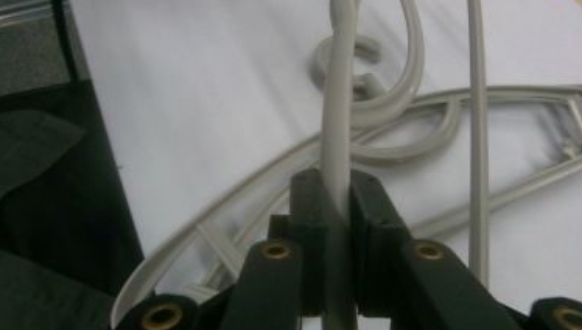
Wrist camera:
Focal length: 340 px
The camera is separated from the spot at pixel (259,190) by 24.0 cm.
Straight-line distance, the spot at pixel (550,115) to the spot at pixel (8,61): 139.0 cm.
Looking at the spot at pixel (8,61) and the spot at pixel (17,120), what sits nearer the lens is the spot at pixel (17,120).
Measured from the camera, the farther of the spot at pixel (338,161) and the spot at pixel (430,30) is the spot at pixel (430,30).
The 3D distance between the spot at pixel (430,30) and the spot at pixel (338,161) comes to 28.6 cm.
In this photo, of the spot at pixel (550,115) and the spot at pixel (235,327), the more distant one is the spot at pixel (550,115).
The direct distance between the spot at pixel (17,120) and the spot at pixel (235,327) works out to 38.9 cm.
